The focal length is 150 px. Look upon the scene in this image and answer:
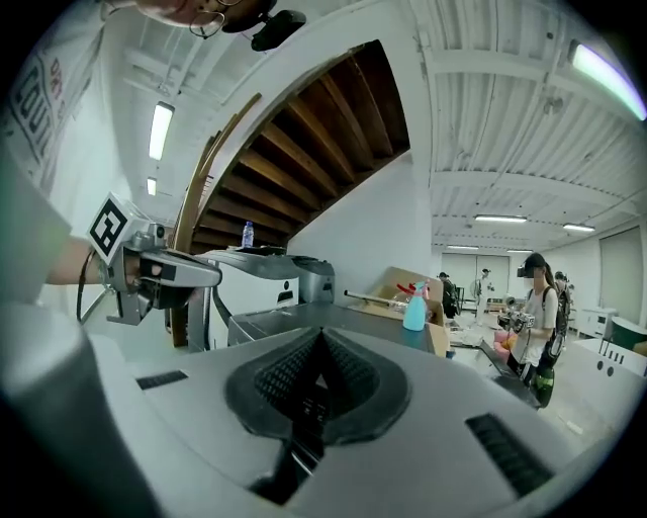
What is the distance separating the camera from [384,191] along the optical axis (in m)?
1.67

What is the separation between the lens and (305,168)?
1.32 m

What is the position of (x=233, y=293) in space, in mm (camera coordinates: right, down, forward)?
(-453, 194, 687)

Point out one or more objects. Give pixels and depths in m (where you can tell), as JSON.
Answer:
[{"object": "person", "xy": [536, 303]}, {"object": "blue spray bottle", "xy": [414, 308], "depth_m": 0.521}]

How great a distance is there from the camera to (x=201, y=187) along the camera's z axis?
4.253 ft

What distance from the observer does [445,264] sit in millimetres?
5197

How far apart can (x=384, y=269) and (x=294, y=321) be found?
1.37 m

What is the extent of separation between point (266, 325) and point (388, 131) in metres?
1.99

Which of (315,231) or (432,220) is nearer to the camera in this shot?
(315,231)

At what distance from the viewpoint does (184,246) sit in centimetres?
124.6

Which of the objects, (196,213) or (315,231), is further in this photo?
(315,231)

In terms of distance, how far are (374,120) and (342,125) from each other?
326mm

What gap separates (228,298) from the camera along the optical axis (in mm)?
686

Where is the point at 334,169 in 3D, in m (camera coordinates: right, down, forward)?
(0.110, -0.938, 1.559)

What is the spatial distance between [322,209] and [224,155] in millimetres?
1272

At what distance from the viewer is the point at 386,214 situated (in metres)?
1.66

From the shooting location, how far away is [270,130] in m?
0.93

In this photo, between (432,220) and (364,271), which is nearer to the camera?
(364,271)
